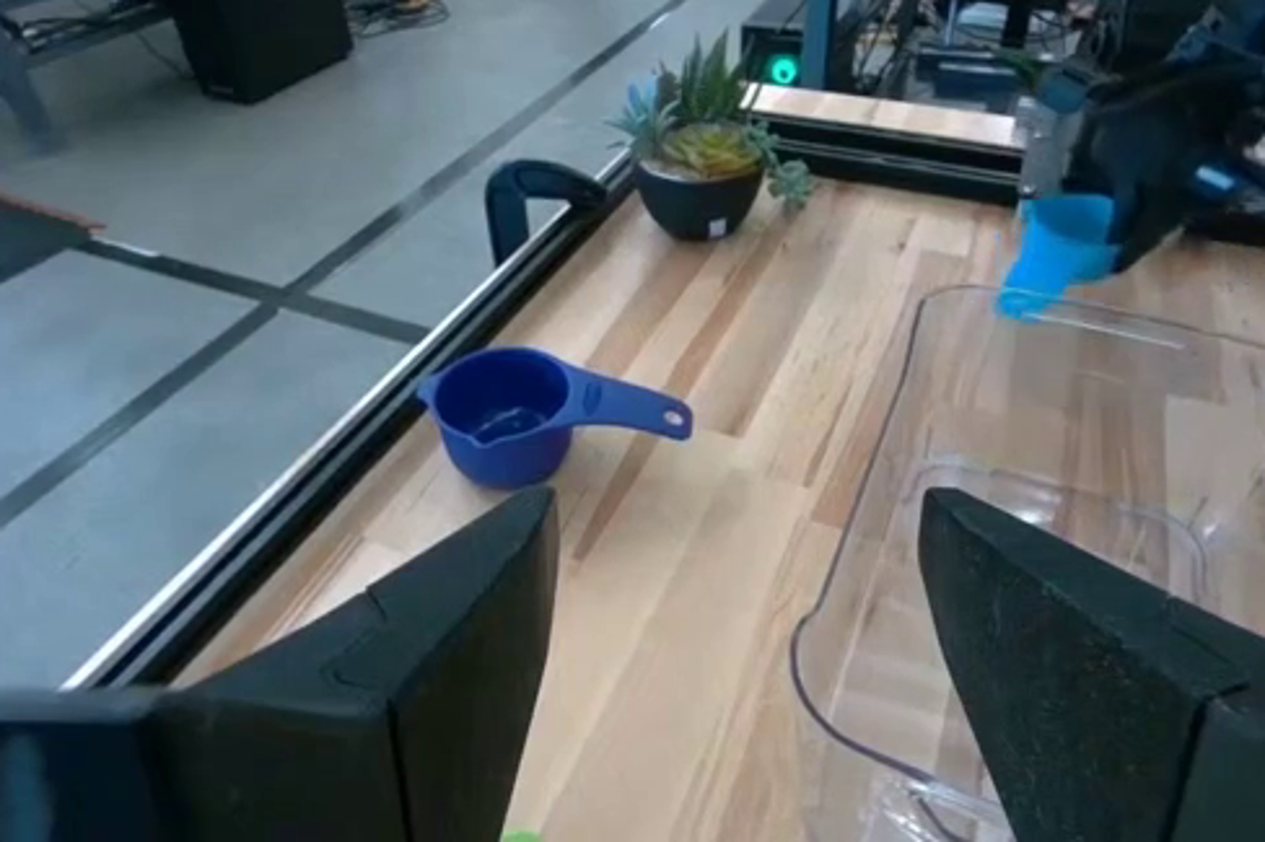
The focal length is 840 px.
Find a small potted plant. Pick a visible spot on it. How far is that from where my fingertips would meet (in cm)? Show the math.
Where the fingertips would meet: pixel (752, 529), depth ≈ 11.0 cm
Small potted plant: pixel (701, 146), depth ≈ 60.8 cm
Forward = object depth - fingertip depth = 60.8 - 11.0 = 49.8 cm
Right of the fingertips ≈ 0.9 cm
Down from the fingertips ≈ -19.0 cm
Total distance = sqrt(forward^2 + right^2 + down^2) = sqrt(49.8^2 + 0.9^2 + (-19.0)^2) = 53.3 cm
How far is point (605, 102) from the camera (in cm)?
324.4
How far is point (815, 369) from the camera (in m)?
0.529
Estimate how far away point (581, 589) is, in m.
0.406
